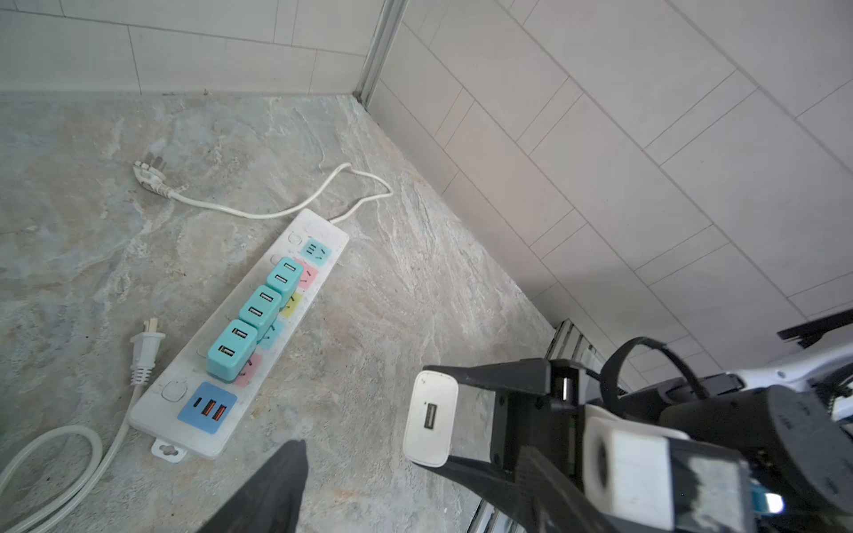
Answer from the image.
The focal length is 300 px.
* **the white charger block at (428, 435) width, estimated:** 2.6 centimeters
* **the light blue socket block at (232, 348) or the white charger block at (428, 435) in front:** the white charger block
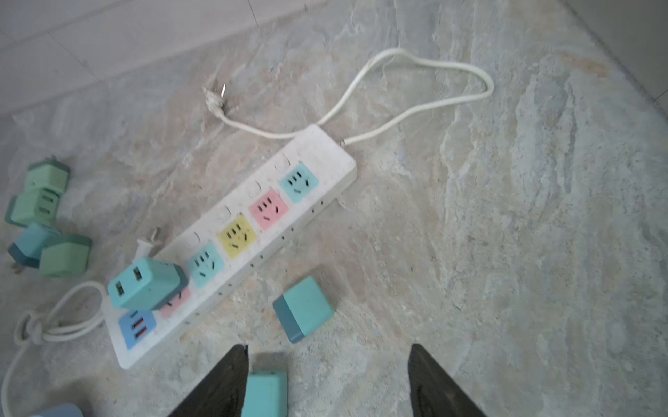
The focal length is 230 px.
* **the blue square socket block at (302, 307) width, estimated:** 4.9 centimeters
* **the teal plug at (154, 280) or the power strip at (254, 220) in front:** the teal plug
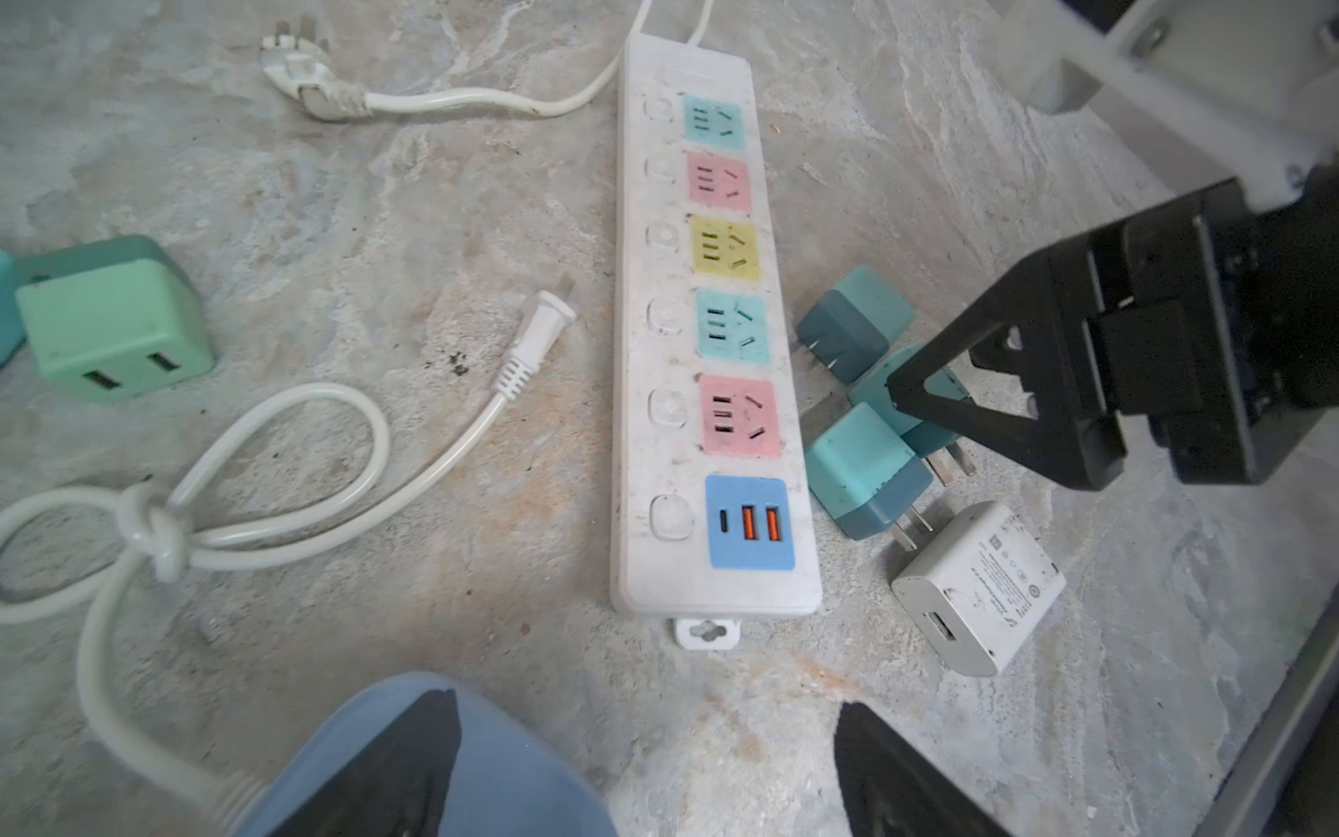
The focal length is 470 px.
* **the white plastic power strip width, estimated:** 8.0 centimeters
